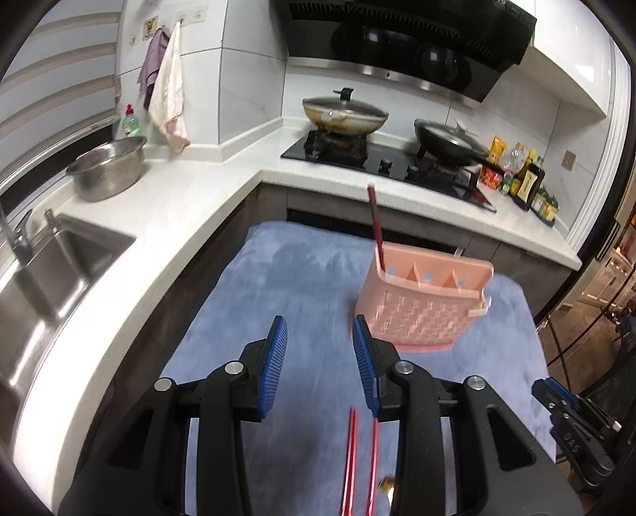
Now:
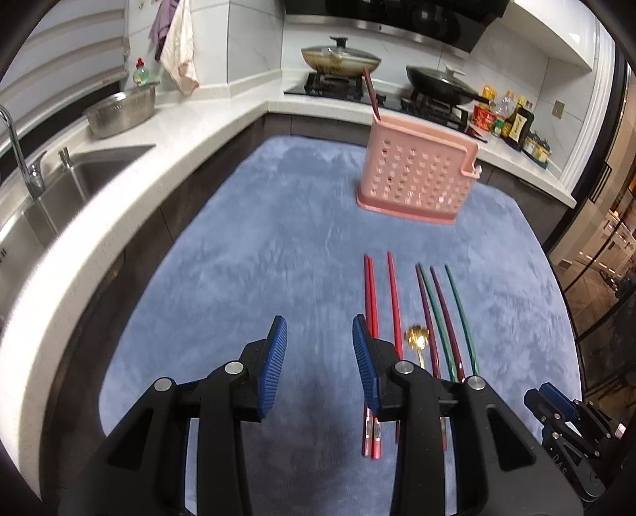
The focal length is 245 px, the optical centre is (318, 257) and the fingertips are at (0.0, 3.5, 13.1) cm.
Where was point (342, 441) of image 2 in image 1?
out of view
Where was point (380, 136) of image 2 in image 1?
[381, 287]
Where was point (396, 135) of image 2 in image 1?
[399, 289]
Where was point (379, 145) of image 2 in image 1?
[379, 294]
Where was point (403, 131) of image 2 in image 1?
[406, 287]
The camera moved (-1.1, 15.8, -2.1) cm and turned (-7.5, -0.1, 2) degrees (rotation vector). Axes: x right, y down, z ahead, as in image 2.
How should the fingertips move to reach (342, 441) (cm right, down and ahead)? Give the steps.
In image 1: out of view, so can't triangulate
Depth by eye ≈ 17.3 cm
Right of the camera ≈ 2.1 cm
Down from the camera ≈ 16.5 cm
Offset = (right, down, depth) - fingertips = (2.1, 16.5, 17.3) - (0.0, 3.5, 13.1) = (2.1, 13.0, 4.2) cm
Would closing now pinch that exact spot? no
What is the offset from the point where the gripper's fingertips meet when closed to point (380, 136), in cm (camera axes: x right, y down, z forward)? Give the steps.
In image 1: (381, 287)
Lens distortion: too large to triangulate
Depth by eye ≈ 29.2 cm
Right of the camera ≈ 8.3 cm
Down from the camera ≈ -16.3 cm
Offset = (right, down, depth) - fingertips = (8.3, -16.3, 29.2) - (0.0, 3.5, 13.1) = (8.3, -19.8, 16.1) cm
Would closing now pinch that exact spot? no
